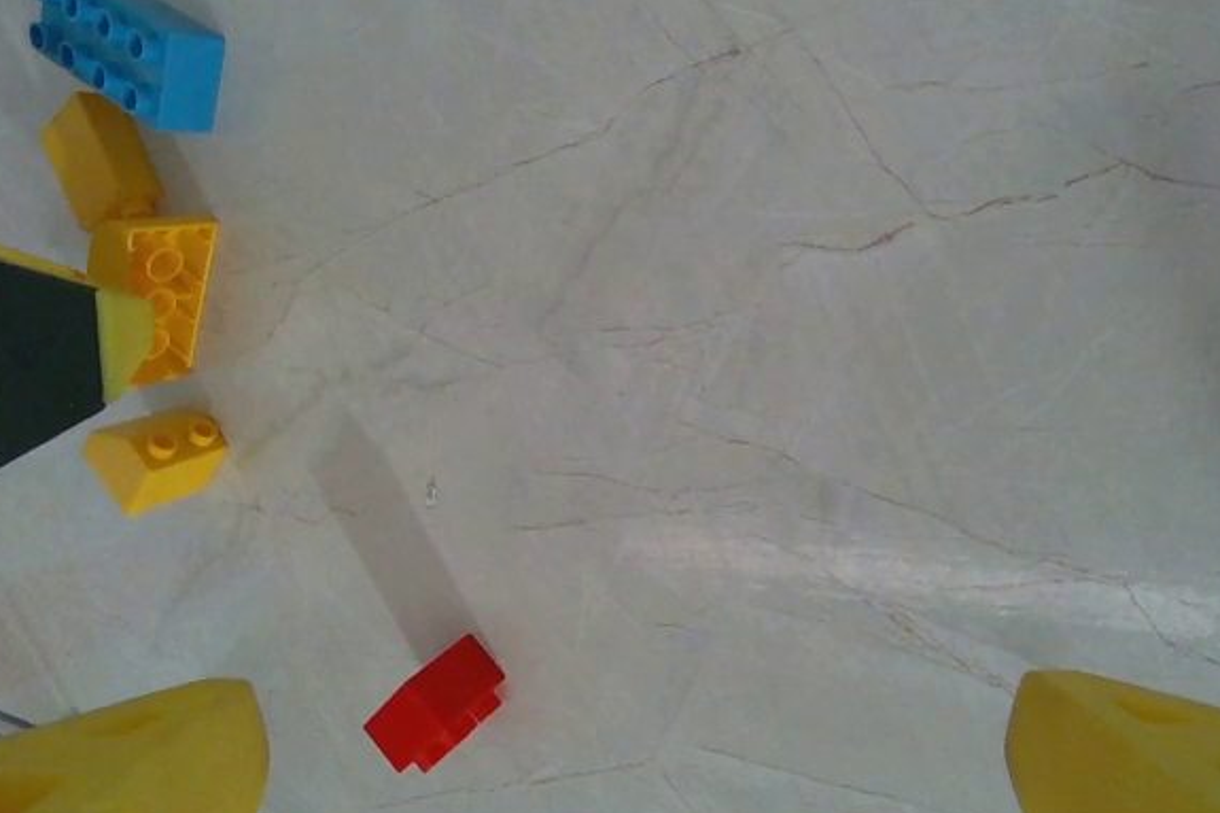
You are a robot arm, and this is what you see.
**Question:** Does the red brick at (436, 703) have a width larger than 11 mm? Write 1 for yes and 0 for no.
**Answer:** 1

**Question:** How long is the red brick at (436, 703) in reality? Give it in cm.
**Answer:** 4.3 cm end to end.

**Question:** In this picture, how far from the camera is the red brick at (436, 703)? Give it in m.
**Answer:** About 0.250 m from the camera.

